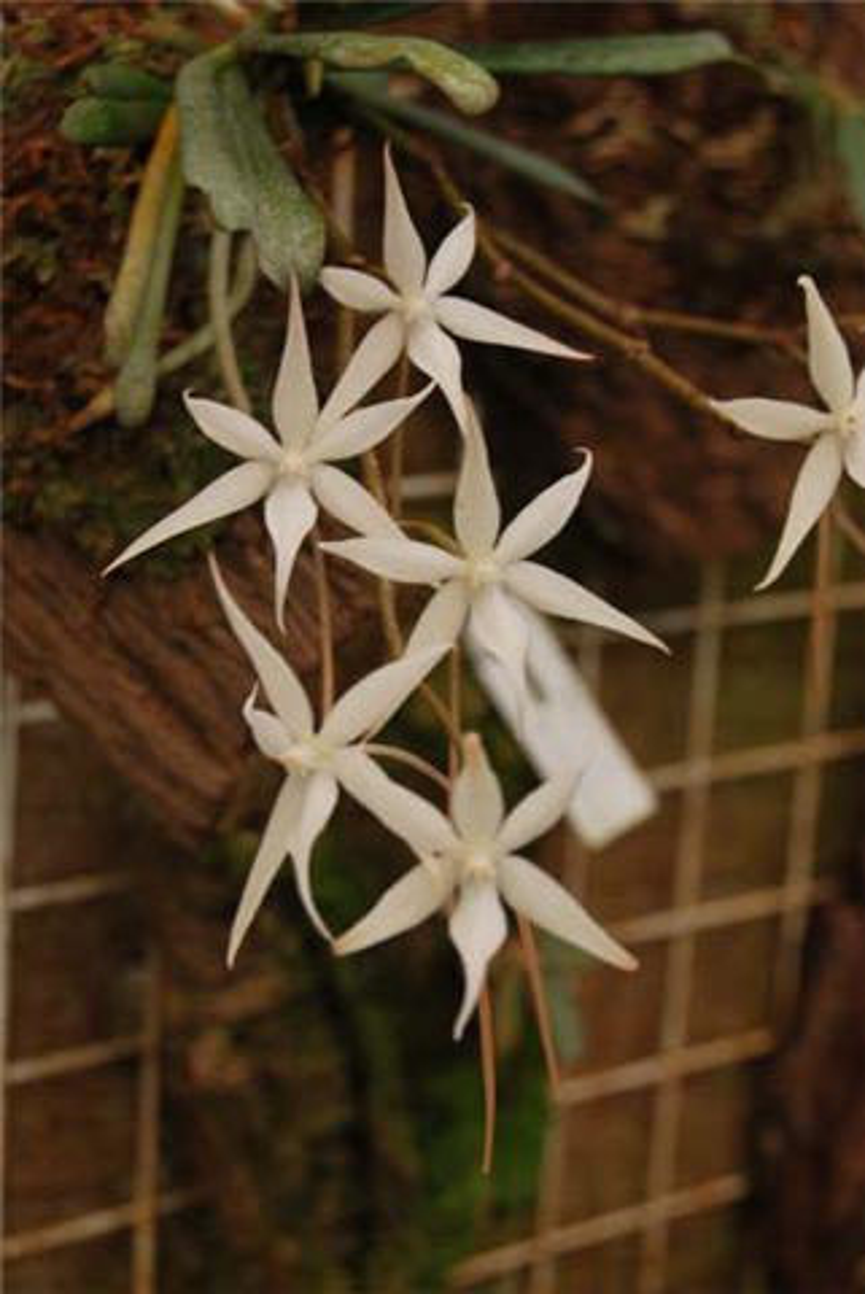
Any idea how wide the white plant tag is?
1.7cm.
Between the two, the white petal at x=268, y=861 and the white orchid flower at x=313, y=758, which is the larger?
The white orchid flower.
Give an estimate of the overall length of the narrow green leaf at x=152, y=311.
4.3cm.
